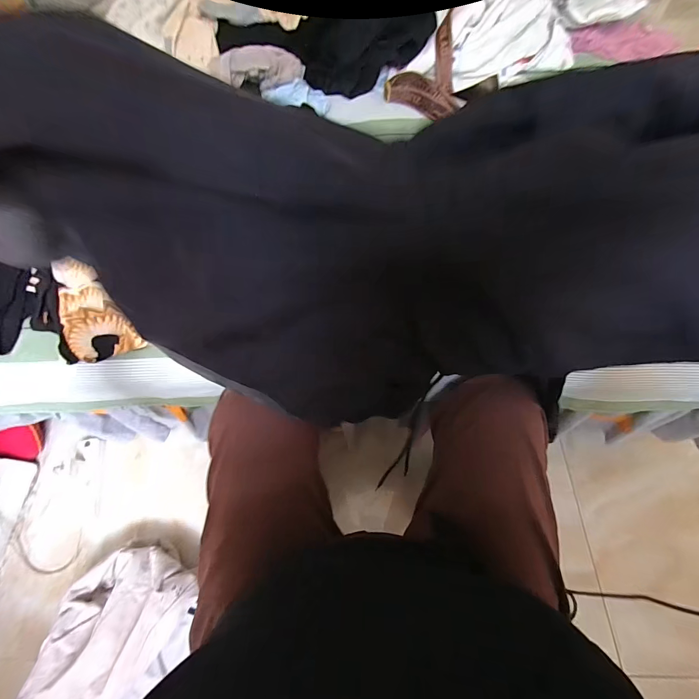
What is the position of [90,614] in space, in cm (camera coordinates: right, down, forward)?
(-47.3, 48.5, 61.5)

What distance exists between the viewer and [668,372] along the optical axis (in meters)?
0.481

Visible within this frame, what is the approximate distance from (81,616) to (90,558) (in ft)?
0.556

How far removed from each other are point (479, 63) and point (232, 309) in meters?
0.878

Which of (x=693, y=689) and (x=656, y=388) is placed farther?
(x=693, y=689)

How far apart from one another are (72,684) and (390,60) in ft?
4.245

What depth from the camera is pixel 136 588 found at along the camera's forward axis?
61.7 centimetres

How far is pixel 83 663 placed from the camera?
0.538m

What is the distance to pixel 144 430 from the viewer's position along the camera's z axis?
0.745m

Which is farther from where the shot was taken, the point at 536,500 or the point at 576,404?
the point at 576,404

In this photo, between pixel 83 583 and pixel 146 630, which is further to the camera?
pixel 83 583

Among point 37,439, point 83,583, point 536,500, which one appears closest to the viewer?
point 536,500

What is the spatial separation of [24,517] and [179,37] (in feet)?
3.700

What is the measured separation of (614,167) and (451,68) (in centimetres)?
76.9

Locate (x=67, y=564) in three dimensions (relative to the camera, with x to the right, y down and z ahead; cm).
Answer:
(-60.7, 46.4, 72.6)

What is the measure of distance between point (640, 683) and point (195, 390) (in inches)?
43.03

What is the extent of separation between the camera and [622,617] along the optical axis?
30.35 inches

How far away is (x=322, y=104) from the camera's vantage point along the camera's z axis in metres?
0.747

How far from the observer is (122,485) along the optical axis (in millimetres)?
804

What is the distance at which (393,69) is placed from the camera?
0.754m

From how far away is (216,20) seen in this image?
28.40 inches

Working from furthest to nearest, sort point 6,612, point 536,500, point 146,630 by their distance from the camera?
point 6,612 > point 146,630 > point 536,500

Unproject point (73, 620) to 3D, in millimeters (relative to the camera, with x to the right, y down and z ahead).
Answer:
(-490, 480, 597)
